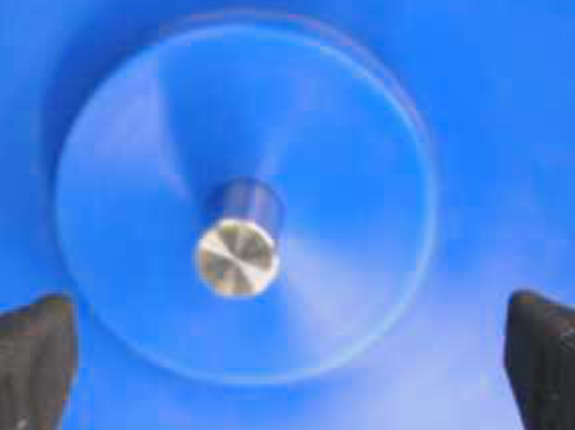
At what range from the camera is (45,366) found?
15.9 centimetres

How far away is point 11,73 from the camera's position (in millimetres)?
185

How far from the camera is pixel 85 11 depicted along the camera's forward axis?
185 mm

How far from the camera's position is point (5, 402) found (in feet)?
0.471

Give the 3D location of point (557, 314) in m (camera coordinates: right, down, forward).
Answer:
(0.031, 0.011, 0.146)

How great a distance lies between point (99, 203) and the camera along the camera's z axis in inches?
7.58

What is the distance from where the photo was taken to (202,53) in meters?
0.188

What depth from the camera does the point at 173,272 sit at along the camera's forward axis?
200 millimetres

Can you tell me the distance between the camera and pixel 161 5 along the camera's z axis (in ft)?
0.619

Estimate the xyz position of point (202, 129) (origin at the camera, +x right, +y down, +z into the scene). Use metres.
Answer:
(-0.013, -0.013, 0.193)
